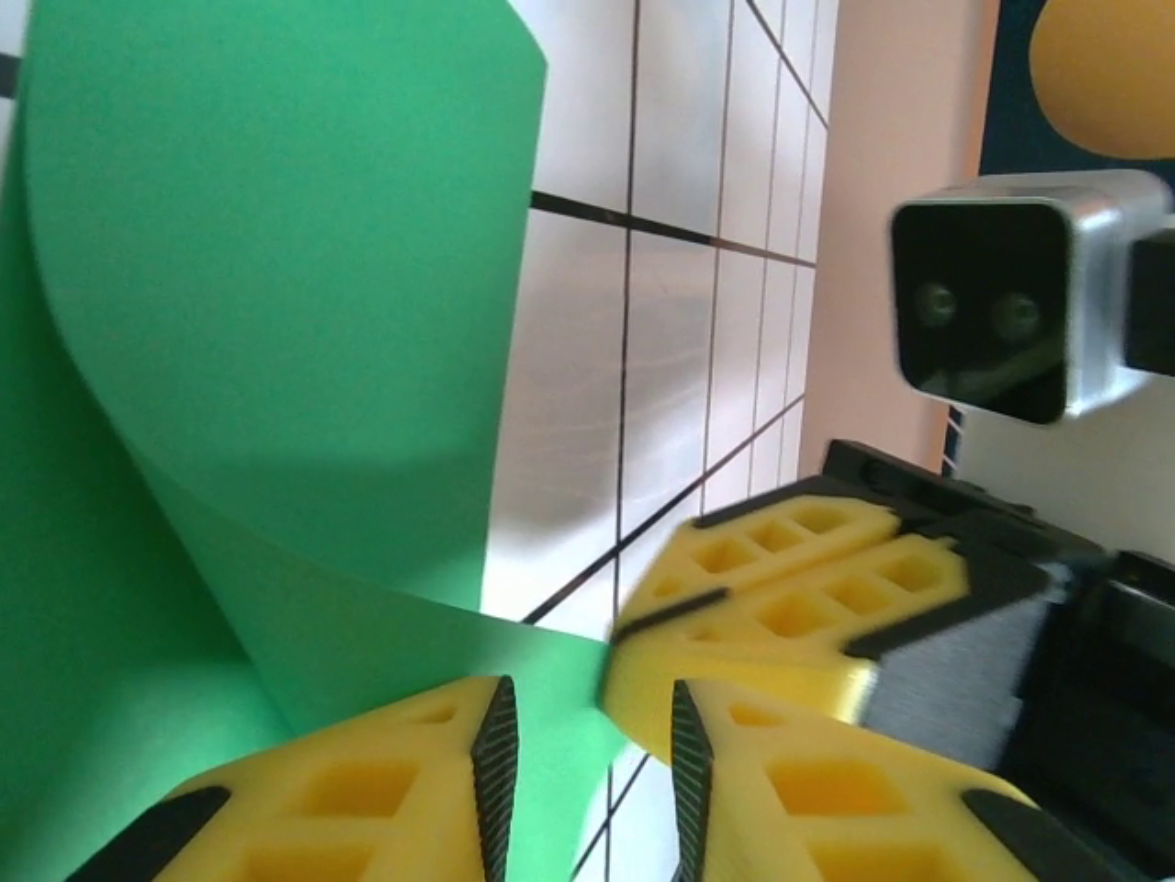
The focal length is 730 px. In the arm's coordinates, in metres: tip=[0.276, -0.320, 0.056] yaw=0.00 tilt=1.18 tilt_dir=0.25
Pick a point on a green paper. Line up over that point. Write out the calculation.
Green paper: pixel (279, 188)
Spot straight below the gripper: (308, 637)
Offset right in the picture ≈ 0.001 m
Offset up in the picture ≈ 0.066 m
Picture right, in the arm's axes = (cos(yaw), sin(yaw)) = (cos(0.00), sin(0.00)) = (1.000, 0.000)
Picture up, in the arm's axes = (-sin(yaw), cos(yaw)) = (0.000, 1.000)
Move = offset right · picture right + offset up · picture up = 0.001 · (1.000, 0.000) + 0.066 · (0.000, 1.000) = (0.001, 0.066) m
New position = tip + move = (0.276, -0.320) + (0.001, 0.066) = (0.277, -0.254) m
Distance to move = √(0.001² + 0.066²) = 0.066 m
Lined up before the move (within 0.02 m)? 0.066 ≥ 0.02, so no
